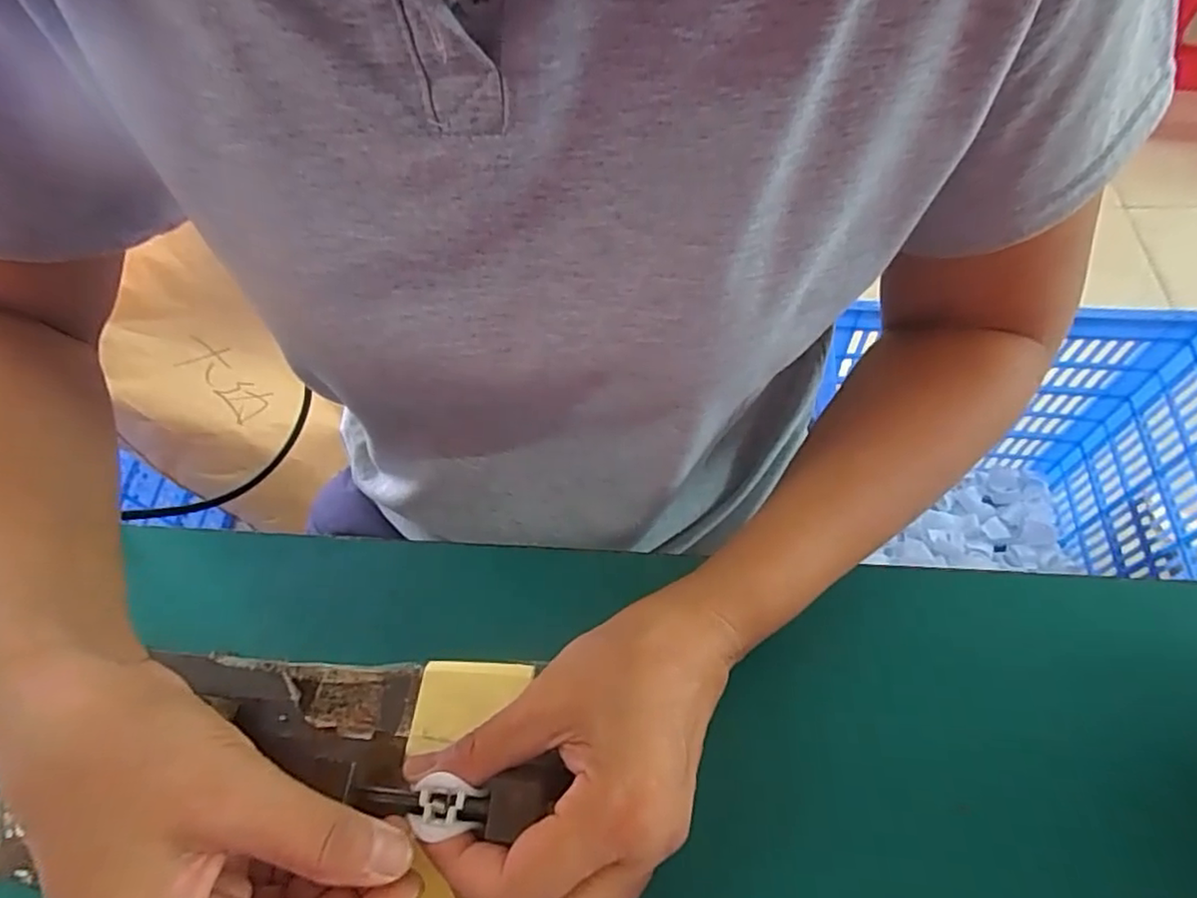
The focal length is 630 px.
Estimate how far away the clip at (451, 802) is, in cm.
22.9
